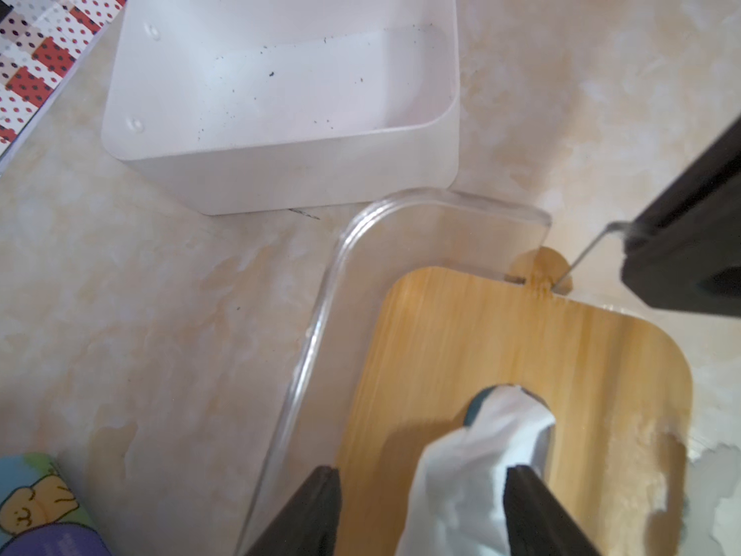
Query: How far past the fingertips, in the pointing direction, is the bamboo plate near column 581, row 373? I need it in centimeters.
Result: Still 2.8 centimeters.
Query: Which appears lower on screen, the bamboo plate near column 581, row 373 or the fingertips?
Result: The fingertips are lower in the frame.
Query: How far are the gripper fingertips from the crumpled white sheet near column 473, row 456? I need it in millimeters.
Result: approx 20 millimeters
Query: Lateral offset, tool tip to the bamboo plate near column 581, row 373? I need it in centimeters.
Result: Roughly 5.5 centimeters right.
